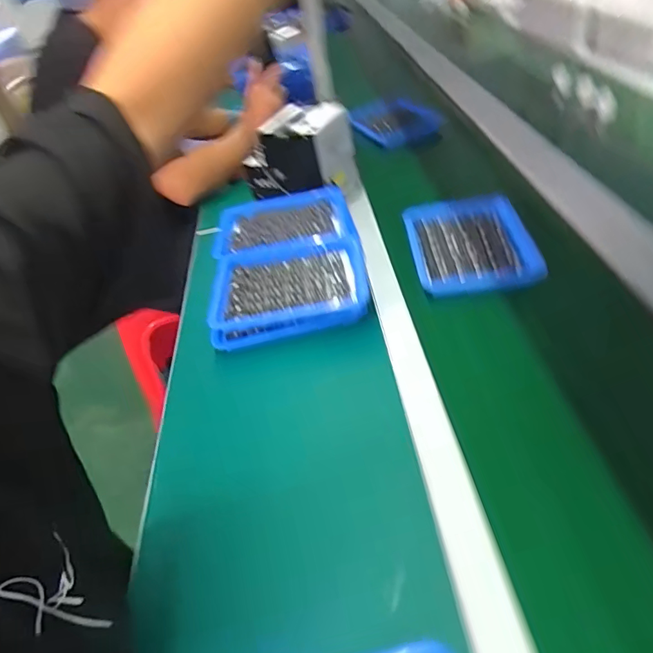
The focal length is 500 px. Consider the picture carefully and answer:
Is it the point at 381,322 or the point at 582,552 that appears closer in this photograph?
the point at 582,552

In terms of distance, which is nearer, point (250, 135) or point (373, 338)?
point (373, 338)

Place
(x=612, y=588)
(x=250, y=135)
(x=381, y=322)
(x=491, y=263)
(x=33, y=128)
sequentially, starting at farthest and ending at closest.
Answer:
(x=250, y=135) > (x=491, y=263) > (x=381, y=322) > (x=612, y=588) > (x=33, y=128)

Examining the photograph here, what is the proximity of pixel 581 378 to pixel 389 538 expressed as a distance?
0.901ft

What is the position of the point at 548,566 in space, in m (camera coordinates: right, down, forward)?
(0.238, 0.257, 0.536)

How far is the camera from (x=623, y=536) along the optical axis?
0.52 metres

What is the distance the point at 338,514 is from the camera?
573 mm

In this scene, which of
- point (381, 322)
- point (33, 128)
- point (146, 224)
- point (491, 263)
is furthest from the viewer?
point (146, 224)

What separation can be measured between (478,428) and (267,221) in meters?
0.50

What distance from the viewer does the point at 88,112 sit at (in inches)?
11.27

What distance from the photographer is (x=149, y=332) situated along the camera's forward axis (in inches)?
50.21

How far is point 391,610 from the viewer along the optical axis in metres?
0.55

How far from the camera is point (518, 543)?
551 millimetres

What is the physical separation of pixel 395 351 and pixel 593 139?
0.85 meters

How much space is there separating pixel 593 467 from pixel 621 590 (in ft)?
0.39

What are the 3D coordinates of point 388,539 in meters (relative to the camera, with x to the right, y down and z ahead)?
(0.070, 0.242, 0.567)

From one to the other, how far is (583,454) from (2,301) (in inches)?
21.47

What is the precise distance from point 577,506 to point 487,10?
1714mm

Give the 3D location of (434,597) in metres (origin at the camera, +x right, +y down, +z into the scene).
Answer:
(0.118, 0.296, 0.545)

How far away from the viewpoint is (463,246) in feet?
2.54

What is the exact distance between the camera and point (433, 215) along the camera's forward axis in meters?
0.84

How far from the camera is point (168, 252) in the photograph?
107.5cm

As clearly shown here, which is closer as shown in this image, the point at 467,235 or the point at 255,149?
the point at 467,235
